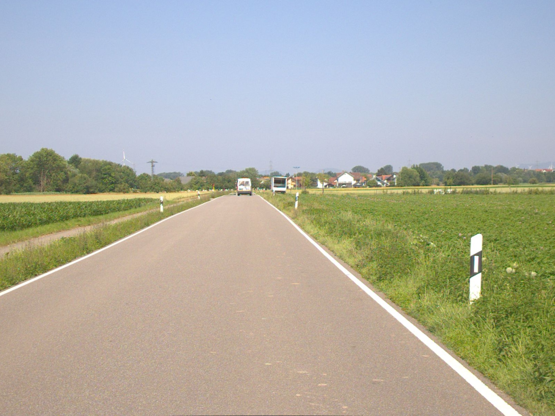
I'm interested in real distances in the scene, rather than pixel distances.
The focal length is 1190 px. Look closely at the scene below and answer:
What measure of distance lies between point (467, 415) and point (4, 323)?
732 centimetres

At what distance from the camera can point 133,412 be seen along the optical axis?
26.5 feet

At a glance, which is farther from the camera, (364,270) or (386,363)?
(364,270)

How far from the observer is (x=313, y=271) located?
21.2 meters

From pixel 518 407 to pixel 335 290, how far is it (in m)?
9.12

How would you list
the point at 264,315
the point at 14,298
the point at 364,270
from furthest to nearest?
the point at 364,270
the point at 14,298
the point at 264,315

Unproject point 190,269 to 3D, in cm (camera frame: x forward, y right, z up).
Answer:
(2175, -160, -111)

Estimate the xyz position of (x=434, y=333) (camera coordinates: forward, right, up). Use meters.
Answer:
(12.61, 1.66, -1.32)

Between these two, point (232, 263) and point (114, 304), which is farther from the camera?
point (232, 263)

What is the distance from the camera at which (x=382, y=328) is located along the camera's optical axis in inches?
507

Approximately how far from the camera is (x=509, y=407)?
8348mm

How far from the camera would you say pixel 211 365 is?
10.1 metres

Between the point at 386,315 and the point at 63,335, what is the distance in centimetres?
404

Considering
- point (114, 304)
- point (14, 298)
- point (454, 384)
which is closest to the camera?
point (454, 384)

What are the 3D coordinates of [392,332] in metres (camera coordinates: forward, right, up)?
(12.49, 1.21, -1.30)

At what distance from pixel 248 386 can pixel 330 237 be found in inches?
933

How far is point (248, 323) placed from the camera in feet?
42.8

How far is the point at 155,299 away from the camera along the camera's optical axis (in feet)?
52.4

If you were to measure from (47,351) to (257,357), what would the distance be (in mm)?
2105

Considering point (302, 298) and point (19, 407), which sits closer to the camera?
point (19, 407)

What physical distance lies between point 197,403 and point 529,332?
11.7ft

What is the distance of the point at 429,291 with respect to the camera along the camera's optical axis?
14.6m

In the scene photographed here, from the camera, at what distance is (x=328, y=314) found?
46.8 ft
